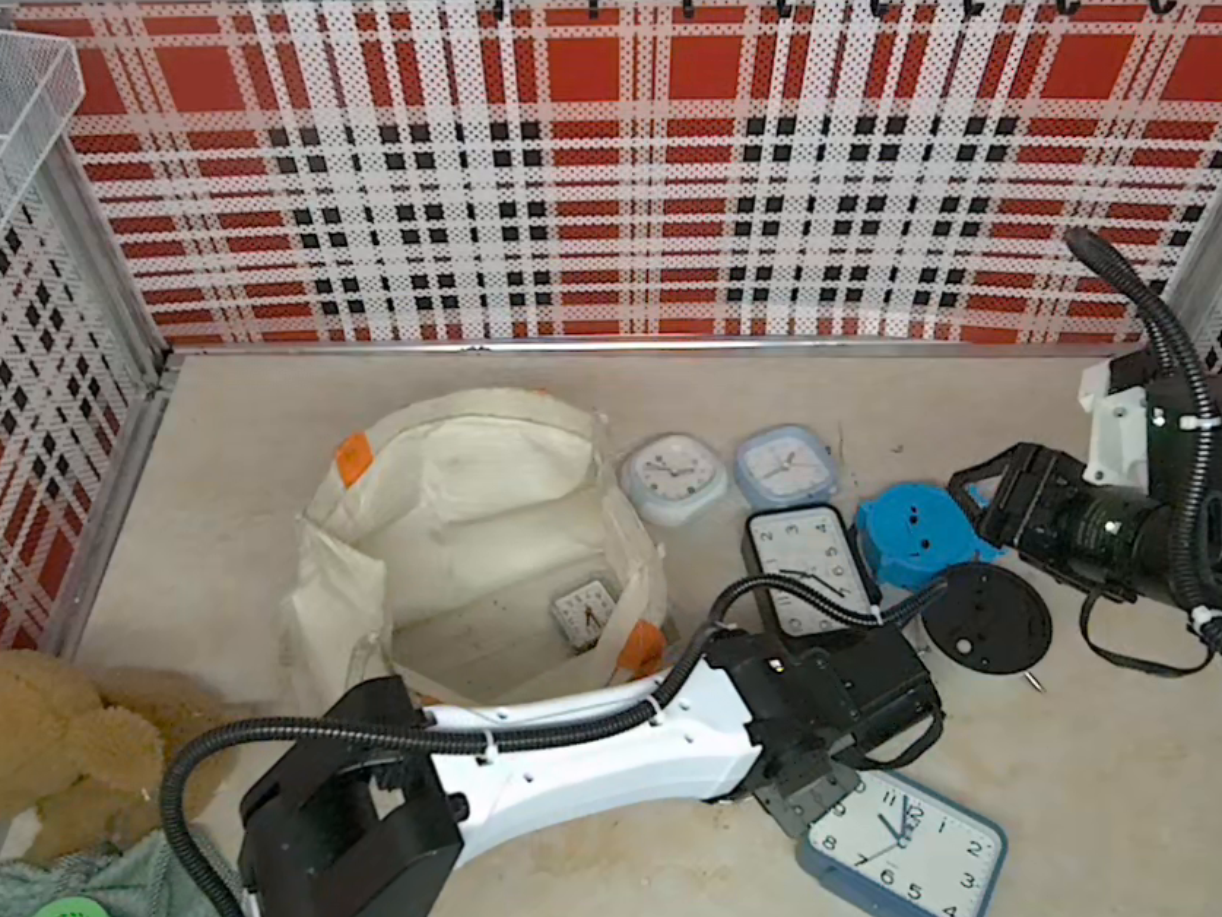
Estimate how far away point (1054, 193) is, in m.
1.127
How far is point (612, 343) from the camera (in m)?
1.280
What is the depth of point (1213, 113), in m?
1.042
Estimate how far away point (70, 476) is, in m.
1.117
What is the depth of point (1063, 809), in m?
0.898
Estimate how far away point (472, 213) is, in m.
1.147
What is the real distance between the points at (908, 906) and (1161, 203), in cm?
77.0
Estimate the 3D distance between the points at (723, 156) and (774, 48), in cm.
12.8
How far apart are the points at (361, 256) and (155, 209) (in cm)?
21.5
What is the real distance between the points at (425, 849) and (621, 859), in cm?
46.0
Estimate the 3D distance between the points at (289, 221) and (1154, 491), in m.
0.898
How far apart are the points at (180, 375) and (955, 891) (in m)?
0.961
